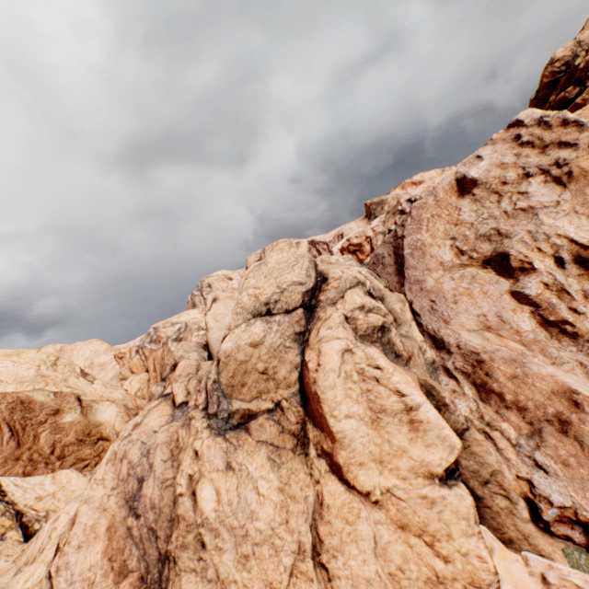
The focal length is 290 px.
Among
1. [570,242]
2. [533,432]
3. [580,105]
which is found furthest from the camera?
[580,105]

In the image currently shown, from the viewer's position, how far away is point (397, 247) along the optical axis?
8.52m

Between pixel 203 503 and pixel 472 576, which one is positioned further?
pixel 203 503

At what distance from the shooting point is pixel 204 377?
7992 millimetres

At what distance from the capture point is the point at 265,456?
614 centimetres

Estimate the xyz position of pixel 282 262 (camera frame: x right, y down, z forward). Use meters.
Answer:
(-0.29, -0.81, 7.47)

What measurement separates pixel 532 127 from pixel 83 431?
38.6 metres

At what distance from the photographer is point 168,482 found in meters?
6.84

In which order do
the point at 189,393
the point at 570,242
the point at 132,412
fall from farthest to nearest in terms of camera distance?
the point at 132,412
the point at 189,393
the point at 570,242

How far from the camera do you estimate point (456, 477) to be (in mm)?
4250

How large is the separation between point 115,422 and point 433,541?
121 ft

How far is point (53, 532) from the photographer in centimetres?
1631

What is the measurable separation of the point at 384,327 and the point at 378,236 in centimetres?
6034

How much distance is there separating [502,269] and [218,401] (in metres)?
7.18

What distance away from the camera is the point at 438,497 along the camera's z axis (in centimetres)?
410

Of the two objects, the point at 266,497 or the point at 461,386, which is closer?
the point at 266,497

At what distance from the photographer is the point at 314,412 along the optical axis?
5.90 meters

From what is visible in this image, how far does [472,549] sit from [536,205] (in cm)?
652

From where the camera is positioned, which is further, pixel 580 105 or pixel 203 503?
pixel 580 105

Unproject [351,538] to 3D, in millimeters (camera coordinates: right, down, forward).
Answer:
(863, 3724, 4488)

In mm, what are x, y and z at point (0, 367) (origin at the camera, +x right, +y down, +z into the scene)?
(-33822, 8416, 33875)

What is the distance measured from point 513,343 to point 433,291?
199 cm

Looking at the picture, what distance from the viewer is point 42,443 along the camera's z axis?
25656mm
